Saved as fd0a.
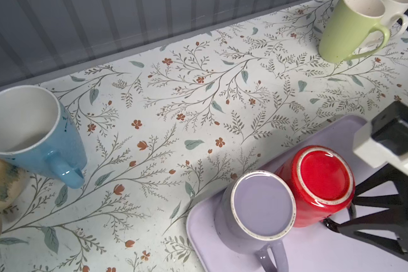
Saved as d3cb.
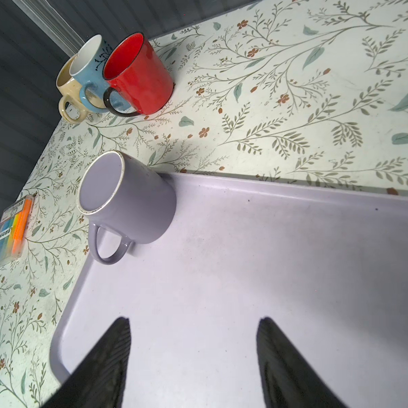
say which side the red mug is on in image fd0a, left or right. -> right
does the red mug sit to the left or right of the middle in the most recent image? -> left
